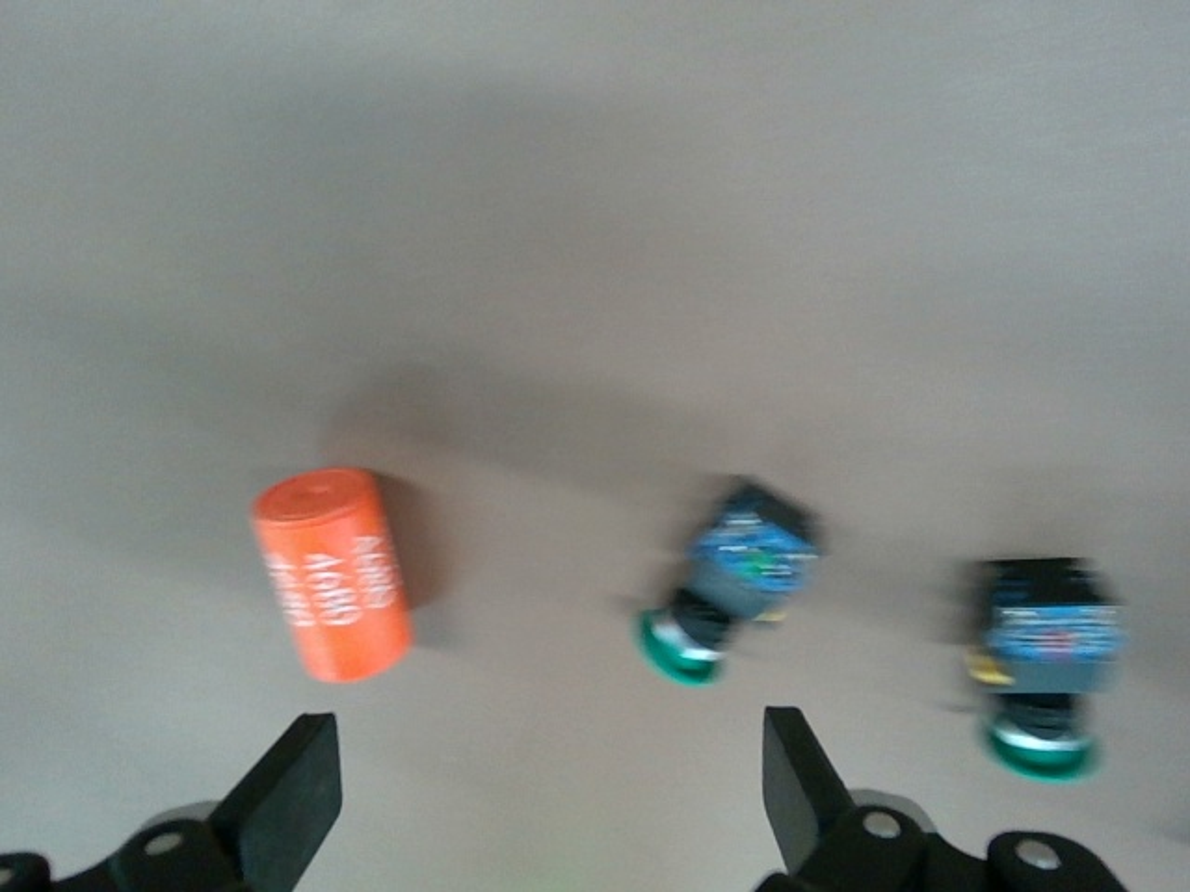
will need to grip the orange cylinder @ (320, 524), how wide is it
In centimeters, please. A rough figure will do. ~5 centimeters
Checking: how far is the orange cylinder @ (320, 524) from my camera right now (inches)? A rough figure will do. ~11 inches
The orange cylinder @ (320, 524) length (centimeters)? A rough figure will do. ~9 centimeters
